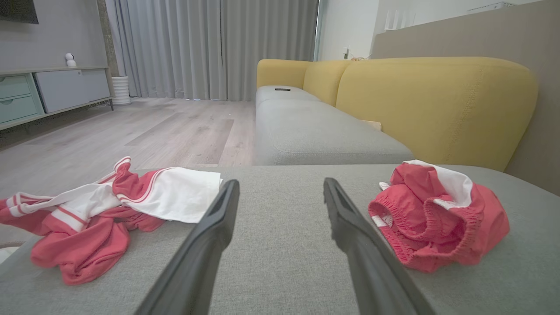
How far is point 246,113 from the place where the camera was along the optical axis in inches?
110.90

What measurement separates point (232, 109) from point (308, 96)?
1.426 metres

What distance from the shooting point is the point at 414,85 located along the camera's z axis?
86.4 cm

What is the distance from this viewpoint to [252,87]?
3.720 metres

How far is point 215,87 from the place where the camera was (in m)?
3.644

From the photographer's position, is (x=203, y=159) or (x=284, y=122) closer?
(x=284, y=122)

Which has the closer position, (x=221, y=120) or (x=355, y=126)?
(x=355, y=126)

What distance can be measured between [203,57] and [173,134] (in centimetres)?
219.5

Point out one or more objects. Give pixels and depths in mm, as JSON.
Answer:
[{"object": "shorts", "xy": [438, 216], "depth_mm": 242}, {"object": "shirt", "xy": [109, 210], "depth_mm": 266}]

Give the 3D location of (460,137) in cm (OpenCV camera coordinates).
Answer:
(60.7, -9.8, 69.6)

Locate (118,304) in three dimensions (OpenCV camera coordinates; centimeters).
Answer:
(-15.9, 13.6, 20.1)

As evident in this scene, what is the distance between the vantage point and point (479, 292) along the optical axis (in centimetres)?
22.9

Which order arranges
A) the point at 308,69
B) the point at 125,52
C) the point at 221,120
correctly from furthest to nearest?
the point at 125,52 → the point at 308,69 → the point at 221,120

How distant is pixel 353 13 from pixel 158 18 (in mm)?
2864

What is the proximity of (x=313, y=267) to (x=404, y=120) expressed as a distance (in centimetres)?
89.8

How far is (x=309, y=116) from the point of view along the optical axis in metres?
1.057

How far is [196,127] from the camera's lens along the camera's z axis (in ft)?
6.858

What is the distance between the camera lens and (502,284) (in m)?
0.239
